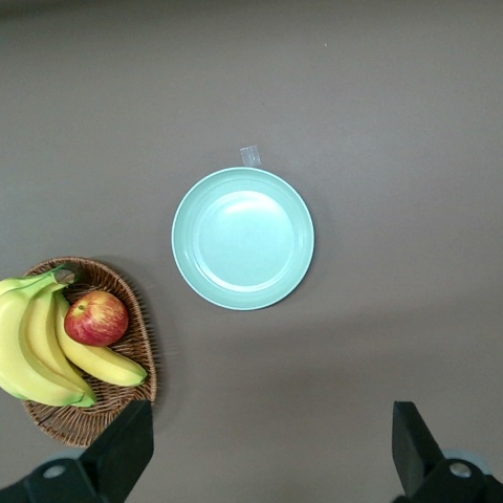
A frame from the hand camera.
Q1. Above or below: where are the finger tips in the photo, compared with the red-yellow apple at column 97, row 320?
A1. Below

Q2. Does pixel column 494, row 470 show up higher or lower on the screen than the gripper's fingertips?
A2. Lower

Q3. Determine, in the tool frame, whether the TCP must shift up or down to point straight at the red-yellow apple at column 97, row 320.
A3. Down

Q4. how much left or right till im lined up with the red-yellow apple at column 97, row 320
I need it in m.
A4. Left 0.254 m

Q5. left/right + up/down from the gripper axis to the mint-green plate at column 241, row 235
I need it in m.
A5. Left 0.074 m, then up 0.055 m

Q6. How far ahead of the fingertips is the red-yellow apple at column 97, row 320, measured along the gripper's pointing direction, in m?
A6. 0.359 m

